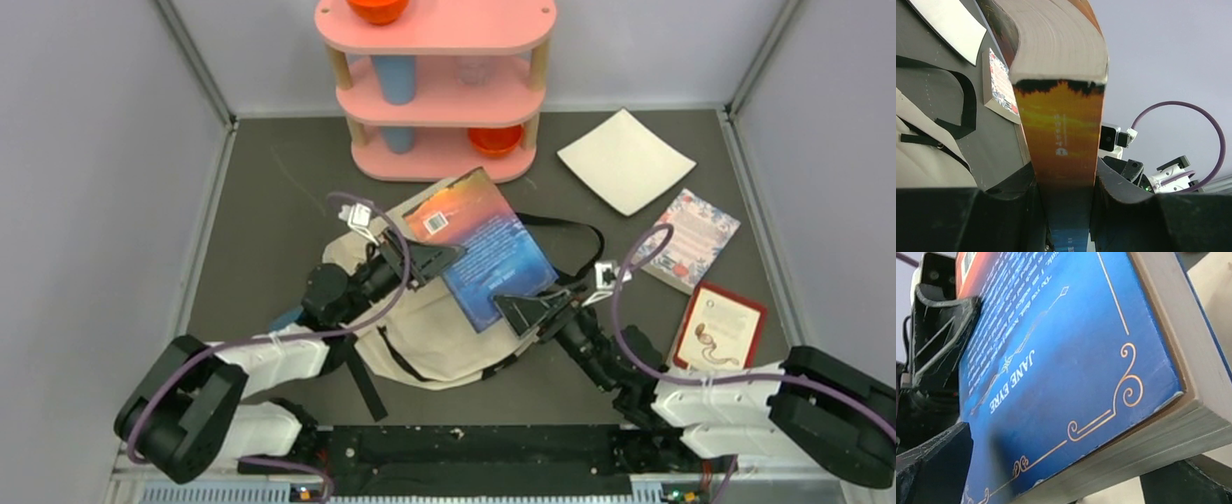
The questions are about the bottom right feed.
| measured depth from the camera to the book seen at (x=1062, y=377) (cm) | 10.5 |
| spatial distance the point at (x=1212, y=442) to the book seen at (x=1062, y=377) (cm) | 4.9 |
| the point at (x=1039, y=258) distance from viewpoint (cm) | 13.2 |
